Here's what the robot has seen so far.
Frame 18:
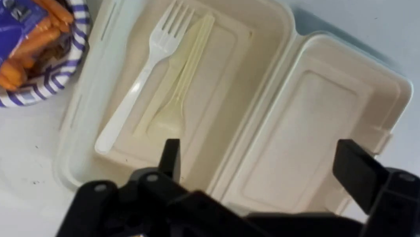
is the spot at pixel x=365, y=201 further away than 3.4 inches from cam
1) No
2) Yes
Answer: 2
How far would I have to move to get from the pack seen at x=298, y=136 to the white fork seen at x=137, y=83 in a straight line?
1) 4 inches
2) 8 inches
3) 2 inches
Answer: 2
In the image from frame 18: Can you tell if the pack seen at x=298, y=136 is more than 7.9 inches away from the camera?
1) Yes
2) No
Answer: 1
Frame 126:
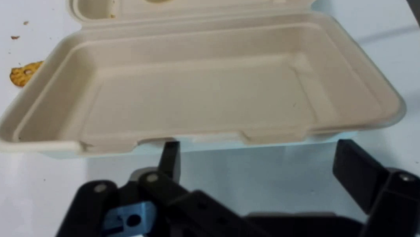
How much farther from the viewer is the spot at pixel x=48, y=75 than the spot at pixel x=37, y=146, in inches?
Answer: 2 inches.
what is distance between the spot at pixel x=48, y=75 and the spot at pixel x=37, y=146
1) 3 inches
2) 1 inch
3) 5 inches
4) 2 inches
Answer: 1
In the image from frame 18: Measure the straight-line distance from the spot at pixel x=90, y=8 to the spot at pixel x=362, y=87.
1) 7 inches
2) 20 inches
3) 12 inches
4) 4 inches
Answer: 3
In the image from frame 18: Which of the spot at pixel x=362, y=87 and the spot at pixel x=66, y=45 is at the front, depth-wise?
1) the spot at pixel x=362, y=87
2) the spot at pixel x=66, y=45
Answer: 2
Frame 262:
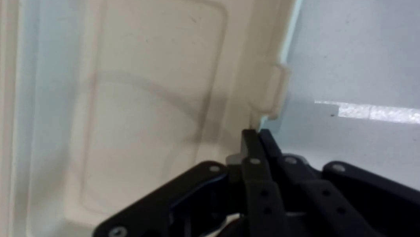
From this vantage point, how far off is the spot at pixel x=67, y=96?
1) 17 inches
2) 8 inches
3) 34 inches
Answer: 2
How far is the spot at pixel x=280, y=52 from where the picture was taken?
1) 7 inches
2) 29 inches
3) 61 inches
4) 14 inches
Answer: 1
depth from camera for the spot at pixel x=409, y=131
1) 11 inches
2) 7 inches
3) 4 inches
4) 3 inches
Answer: 2
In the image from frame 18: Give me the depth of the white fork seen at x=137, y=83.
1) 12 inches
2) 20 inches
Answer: 1
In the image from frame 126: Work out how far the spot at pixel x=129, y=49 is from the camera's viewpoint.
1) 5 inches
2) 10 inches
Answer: 2
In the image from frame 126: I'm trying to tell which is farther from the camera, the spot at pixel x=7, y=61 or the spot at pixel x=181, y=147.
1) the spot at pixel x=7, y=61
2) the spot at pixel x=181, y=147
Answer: 1
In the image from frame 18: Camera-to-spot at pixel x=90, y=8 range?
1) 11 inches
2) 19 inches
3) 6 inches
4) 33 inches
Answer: 1
